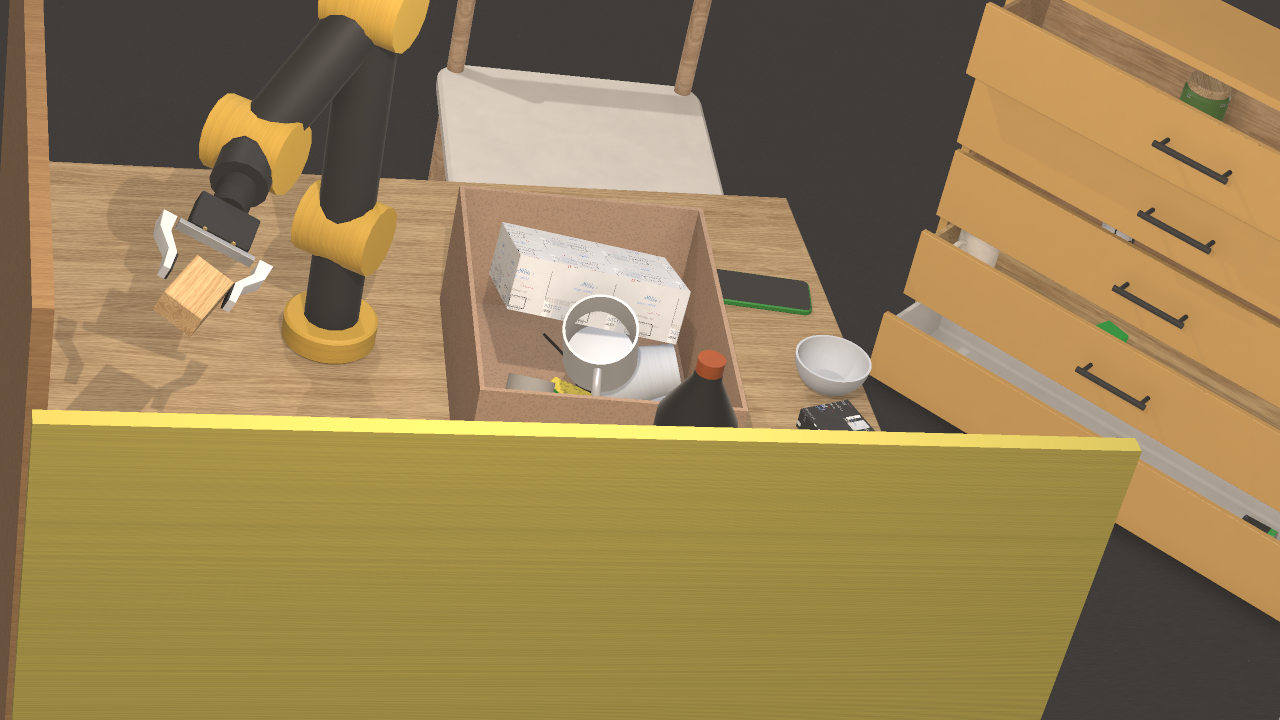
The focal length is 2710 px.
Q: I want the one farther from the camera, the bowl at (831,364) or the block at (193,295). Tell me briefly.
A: The bowl sits farther back.
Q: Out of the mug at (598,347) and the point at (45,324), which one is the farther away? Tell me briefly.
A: The more distant is the mug at (598,347).
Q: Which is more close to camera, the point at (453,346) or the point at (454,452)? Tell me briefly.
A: The point at (454,452) is closest.
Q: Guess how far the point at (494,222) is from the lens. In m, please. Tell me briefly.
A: It's about 3.28 m away.
